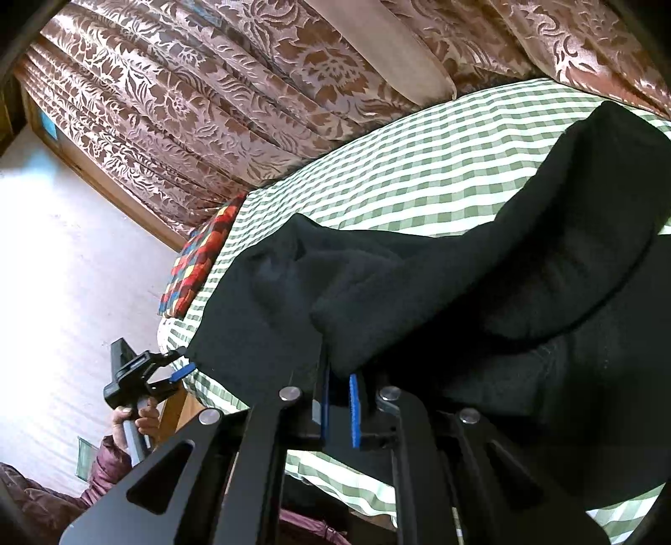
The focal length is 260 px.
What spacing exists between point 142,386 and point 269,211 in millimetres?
481

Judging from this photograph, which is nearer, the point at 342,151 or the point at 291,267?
the point at 291,267

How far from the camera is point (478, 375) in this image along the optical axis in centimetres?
11.4

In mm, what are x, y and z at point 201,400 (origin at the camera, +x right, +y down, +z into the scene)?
(-240, 216, 384)

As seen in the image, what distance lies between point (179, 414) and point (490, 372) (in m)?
2.104

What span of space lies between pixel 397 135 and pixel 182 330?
63.8 centimetres

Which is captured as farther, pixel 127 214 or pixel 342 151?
pixel 127 214

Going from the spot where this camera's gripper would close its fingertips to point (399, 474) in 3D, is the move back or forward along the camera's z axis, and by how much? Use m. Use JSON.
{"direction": "back", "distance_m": 0.081}

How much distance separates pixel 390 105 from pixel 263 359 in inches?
19.76

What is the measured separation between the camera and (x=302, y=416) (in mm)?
74

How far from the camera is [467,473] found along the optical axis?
0.155 ft

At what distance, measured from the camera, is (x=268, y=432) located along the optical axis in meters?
0.061

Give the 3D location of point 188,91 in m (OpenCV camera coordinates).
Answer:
(-0.341, -0.441, 0.405)

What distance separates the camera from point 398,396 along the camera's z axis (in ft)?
0.256

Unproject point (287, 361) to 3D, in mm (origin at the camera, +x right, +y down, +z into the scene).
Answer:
(-49, 83, 254)

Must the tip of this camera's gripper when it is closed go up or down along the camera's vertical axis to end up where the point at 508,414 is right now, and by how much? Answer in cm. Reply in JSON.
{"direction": "down", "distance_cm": 3.2}

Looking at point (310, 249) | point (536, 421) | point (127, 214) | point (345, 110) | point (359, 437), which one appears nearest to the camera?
point (359, 437)

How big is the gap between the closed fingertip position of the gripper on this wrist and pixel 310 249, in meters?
0.176

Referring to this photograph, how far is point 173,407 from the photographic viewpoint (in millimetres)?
1477

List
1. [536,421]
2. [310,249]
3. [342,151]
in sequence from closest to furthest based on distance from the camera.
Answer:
[536,421] < [310,249] < [342,151]

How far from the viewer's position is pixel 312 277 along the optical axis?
26.6 cm

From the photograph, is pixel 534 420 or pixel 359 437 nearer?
pixel 359 437

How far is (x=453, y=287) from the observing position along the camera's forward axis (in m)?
0.101

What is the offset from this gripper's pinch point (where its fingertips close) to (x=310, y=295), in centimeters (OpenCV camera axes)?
(-2.6, -2.1, 13.3)

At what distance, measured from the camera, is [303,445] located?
0.216 ft

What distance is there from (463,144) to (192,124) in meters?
0.619

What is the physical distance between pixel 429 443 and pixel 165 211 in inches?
44.86
